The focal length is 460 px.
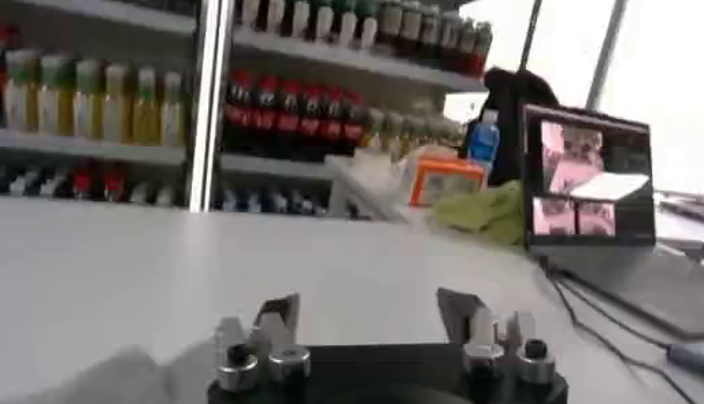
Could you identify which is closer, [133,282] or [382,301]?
[133,282]

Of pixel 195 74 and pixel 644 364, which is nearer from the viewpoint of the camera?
pixel 644 364

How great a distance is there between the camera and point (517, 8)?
6.844ft

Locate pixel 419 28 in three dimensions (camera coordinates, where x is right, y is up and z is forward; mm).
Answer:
(221, 564, 1474)

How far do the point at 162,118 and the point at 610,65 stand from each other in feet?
7.526

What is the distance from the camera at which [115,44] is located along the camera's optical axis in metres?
1.491

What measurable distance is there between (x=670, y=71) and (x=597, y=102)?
57.7cm

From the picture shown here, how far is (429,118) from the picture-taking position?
1.587 meters

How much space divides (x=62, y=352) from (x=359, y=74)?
158.6 cm

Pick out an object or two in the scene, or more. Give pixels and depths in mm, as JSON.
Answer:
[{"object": "shirt", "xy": [482, 211], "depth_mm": 763}]

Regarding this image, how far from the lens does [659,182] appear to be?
2857 millimetres

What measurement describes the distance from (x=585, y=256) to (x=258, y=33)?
1031mm

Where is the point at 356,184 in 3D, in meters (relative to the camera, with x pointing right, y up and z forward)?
(0.011, 0.040, 1.028)

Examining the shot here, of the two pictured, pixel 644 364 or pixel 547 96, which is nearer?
pixel 644 364

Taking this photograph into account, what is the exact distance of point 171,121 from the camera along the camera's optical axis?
127.9cm

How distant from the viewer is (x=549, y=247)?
718mm

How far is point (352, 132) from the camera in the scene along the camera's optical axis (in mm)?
1459

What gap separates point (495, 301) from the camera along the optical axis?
50.3cm
